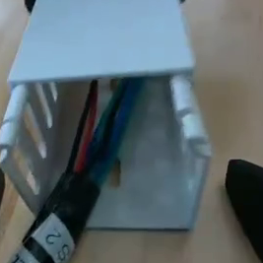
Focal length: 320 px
Of the spot at pixel (x=7, y=55) and the spot at pixel (x=133, y=180), the more distant from the viewpoint is the spot at pixel (x=7, y=55).
Between the spot at pixel (x=255, y=120) and the spot at pixel (x=100, y=39), the one lying at greater depth is the spot at pixel (x=255, y=120).
The spot at pixel (x=193, y=245) is at a depth of 112 mm.
When the spot at pixel (x=86, y=203) and the spot at pixel (x=228, y=89) are compared by distance to the camera, the closer is the spot at pixel (x=86, y=203).
